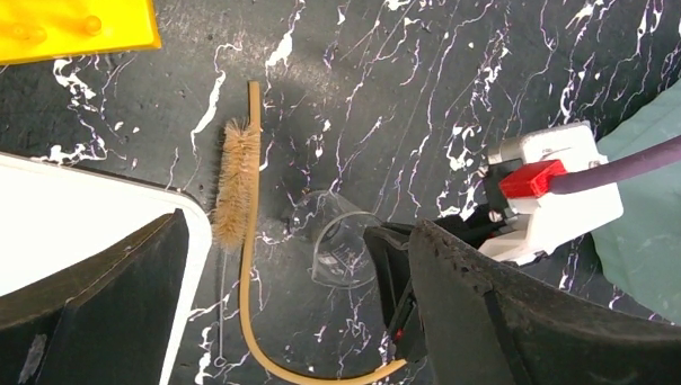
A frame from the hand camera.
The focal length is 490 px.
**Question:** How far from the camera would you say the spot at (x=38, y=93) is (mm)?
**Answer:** 296 mm

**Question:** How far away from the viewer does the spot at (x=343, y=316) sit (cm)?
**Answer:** 44.1 cm

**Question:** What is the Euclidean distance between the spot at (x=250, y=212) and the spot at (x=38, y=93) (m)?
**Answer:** 0.167 m

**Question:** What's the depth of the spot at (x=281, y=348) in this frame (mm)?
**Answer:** 423 mm

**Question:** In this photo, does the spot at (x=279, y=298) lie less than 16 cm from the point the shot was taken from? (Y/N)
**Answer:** N

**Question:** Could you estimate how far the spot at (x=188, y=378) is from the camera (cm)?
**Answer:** 39.6 cm

